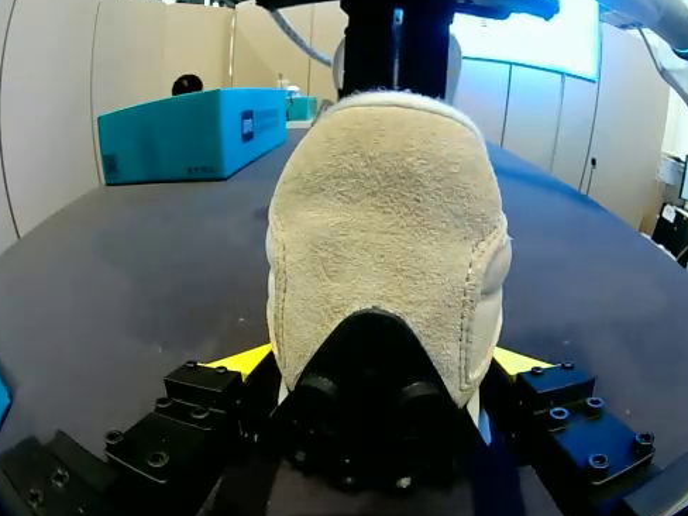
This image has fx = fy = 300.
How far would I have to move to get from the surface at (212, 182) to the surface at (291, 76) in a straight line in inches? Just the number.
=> 90.4
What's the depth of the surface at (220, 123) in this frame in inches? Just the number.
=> 15.0
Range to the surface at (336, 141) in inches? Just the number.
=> 2.5
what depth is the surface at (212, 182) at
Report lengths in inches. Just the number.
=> 16.5
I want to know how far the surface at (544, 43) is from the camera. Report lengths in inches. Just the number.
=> 39.7
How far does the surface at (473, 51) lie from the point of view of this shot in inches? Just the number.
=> 50.4
